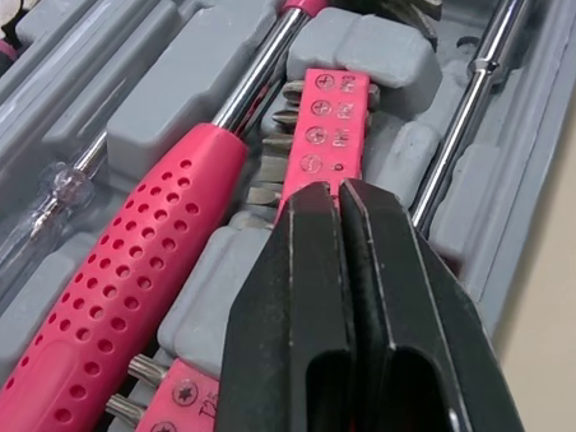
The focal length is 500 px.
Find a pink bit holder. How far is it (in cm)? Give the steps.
Location: (329, 126)
Endpoints: (292, 142), (362, 156)
Size in the image = √((362 - 292)² + (156 - 142)²) = 71 px
Actual size ≈ 1.7 cm
Depth = focal length · actual size / size in the image = 500 · 1.7 / 71 = 12.0 cm
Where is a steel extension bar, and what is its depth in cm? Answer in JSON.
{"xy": [475, 106], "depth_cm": 12.8}
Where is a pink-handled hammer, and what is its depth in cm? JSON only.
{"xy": [130, 286], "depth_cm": 10.5}
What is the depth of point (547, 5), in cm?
14.6
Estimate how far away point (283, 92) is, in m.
0.135
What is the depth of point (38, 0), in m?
0.152
